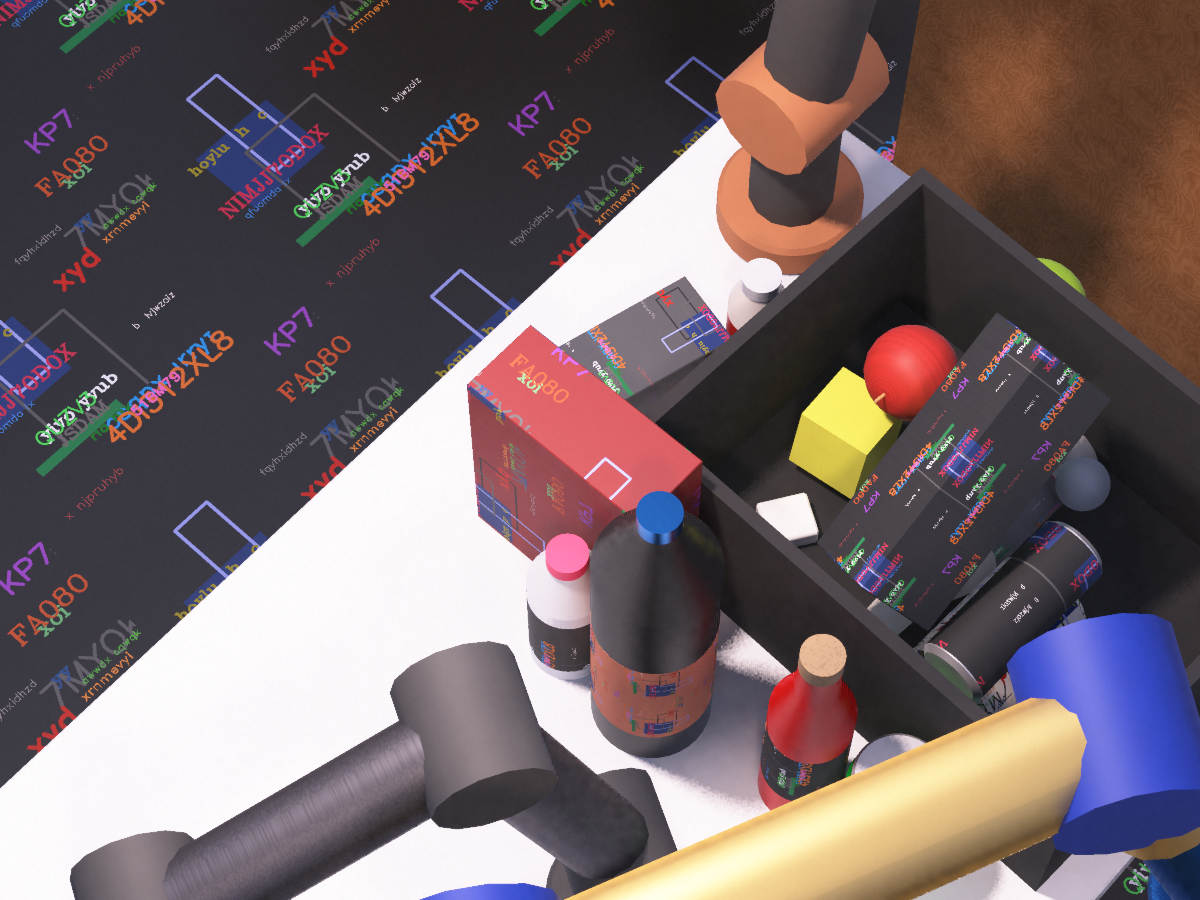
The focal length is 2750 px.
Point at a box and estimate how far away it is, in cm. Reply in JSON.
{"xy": [962, 472], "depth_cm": 182.8}
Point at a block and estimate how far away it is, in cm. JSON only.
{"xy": [843, 434], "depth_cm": 201.1}
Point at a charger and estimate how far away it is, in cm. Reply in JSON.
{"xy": [791, 518], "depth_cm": 204.0}
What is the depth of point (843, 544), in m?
1.87
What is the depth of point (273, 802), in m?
1.55
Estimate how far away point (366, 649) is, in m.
2.01
